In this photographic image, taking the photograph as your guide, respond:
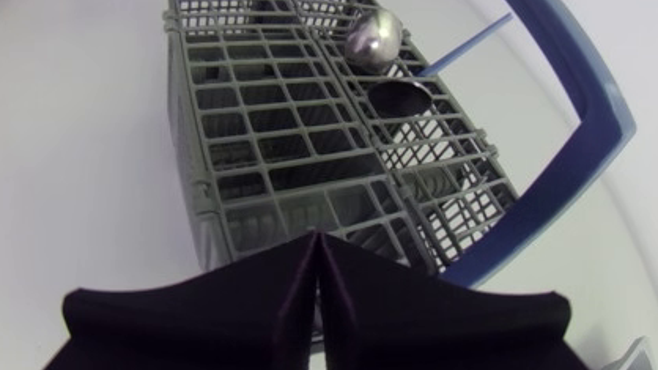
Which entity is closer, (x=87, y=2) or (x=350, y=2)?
(x=350, y=2)

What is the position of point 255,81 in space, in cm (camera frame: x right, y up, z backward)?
(-3.2, 4.6, -15.1)

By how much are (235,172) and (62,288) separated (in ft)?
0.523

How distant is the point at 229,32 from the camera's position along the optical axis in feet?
0.525

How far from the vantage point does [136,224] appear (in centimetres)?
21.4

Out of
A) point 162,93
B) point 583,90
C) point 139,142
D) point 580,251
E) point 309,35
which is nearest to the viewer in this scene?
point 583,90

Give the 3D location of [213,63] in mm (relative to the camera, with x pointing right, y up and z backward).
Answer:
(-52, 54, -149)

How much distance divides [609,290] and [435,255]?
38.2 cm

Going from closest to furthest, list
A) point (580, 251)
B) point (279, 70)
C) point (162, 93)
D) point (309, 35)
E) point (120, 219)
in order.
point (279, 70)
point (309, 35)
point (120, 219)
point (162, 93)
point (580, 251)

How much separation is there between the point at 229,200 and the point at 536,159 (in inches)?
16.59

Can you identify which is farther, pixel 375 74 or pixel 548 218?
pixel 375 74

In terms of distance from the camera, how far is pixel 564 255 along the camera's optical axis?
0.336 m

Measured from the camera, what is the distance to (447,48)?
19.41 inches

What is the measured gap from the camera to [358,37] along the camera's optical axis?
0.169 meters

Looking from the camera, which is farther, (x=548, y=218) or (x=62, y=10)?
(x=62, y=10)

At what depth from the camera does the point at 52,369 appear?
31 mm

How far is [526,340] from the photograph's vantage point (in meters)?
0.039

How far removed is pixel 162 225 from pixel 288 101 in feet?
0.432

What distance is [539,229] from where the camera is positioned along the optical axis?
0.261ft

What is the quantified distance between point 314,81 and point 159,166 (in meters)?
0.149

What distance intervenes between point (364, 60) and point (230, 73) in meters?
0.068

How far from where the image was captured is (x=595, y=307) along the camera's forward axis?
30.9 cm

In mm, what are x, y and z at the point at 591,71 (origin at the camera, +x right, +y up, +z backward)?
(57, 23, -59)
